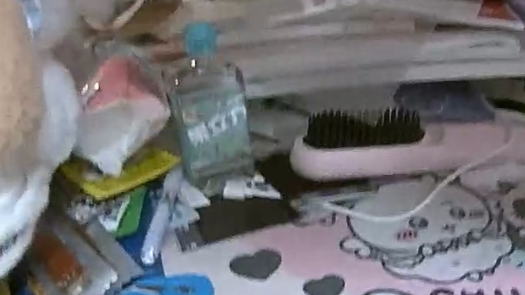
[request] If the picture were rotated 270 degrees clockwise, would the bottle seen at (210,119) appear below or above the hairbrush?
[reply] below
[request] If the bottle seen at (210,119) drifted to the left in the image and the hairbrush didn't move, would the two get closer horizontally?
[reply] no
